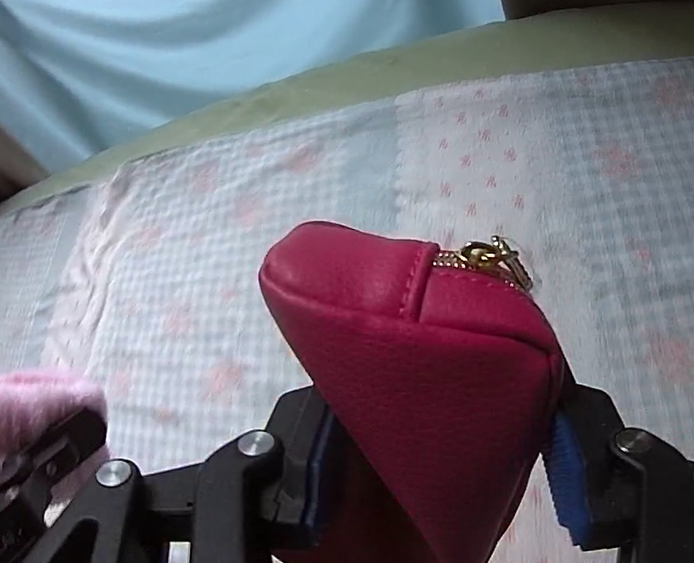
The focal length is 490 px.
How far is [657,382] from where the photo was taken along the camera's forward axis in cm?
32.1

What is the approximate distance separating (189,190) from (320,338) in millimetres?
607

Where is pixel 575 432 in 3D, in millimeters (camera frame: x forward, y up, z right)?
(82, -30, 41)

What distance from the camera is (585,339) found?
36.2 cm

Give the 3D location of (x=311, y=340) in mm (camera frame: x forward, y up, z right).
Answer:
(91, -11, -7)

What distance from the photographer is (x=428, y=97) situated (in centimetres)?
53.5

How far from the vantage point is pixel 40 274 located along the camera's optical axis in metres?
0.75

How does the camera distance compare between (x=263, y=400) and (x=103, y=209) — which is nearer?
(x=263, y=400)

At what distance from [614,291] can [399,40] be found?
67.2cm

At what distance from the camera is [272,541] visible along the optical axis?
7.7 cm

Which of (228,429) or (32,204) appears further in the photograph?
(32,204)

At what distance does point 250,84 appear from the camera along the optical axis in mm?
938

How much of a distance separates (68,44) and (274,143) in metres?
0.66

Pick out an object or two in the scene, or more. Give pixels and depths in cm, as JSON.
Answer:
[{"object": "magenta zip pouch", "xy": [430, 359], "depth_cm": 8.5}]

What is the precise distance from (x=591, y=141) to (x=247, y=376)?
42.0 centimetres

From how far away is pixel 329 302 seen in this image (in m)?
0.09

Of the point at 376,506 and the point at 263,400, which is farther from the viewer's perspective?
the point at 263,400

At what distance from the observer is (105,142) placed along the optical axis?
3.617 ft
